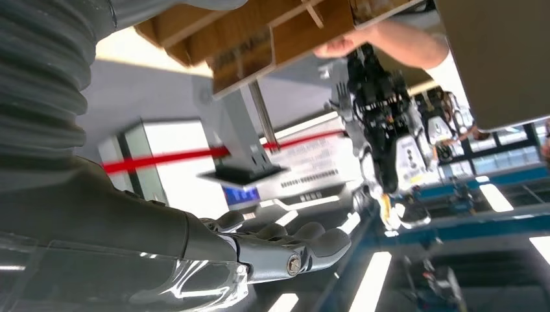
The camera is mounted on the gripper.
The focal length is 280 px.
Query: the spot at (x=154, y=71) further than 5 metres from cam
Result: No.
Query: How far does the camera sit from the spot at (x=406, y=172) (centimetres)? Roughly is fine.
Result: Approx. 194 centimetres.
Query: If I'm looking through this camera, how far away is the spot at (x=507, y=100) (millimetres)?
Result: Approx. 203 millimetres.
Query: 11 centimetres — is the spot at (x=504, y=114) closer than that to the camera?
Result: No.
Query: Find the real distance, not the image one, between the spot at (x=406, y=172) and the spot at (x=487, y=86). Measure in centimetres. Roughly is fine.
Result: Approx. 189 centimetres.
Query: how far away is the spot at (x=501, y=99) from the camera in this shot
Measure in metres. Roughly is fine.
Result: Approx. 0.21 metres.
